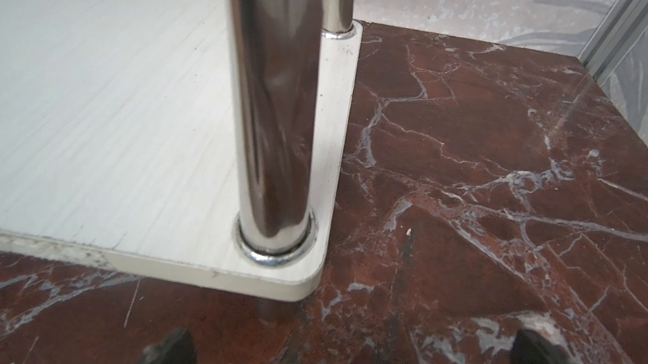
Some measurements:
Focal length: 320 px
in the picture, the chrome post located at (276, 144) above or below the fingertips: above
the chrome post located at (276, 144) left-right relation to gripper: left
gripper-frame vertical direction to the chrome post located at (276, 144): up
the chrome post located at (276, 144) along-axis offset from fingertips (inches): 0.5
